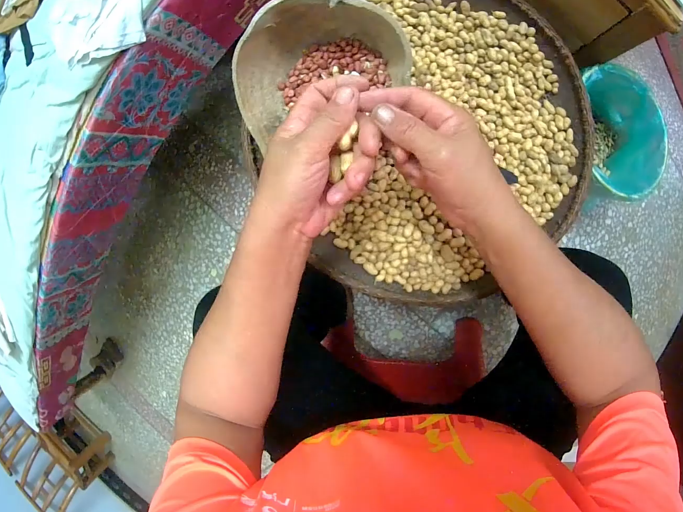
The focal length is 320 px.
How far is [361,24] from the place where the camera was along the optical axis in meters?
0.333

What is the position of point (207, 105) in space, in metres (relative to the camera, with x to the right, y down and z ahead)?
(-0.357, -0.391, 0.731)

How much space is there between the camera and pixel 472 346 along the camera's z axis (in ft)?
2.100

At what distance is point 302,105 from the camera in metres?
0.241

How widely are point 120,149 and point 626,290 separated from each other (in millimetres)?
696

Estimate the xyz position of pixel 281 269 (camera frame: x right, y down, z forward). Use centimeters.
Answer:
(-4.7, 1.1, 25.3)

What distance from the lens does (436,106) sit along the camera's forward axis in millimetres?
220

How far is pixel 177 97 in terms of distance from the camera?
16.46 inches

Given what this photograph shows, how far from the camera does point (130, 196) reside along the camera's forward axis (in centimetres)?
82.3

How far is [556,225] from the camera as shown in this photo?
0.370 metres

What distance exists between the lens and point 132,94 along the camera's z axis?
0.330 metres

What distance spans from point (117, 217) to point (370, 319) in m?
0.825

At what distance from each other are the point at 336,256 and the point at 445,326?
0.442m

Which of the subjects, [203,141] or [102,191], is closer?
[102,191]

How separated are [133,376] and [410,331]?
1000 mm

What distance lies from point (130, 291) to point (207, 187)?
454 mm

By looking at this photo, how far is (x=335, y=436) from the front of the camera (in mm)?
277

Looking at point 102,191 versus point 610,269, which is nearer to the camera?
point 610,269

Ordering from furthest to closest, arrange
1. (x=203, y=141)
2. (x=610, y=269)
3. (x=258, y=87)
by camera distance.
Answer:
(x=203, y=141), (x=258, y=87), (x=610, y=269)

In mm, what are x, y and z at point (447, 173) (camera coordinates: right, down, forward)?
(73, -57, 210)

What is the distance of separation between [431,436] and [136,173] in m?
0.575

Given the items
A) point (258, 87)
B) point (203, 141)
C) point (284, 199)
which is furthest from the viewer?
point (203, 141)
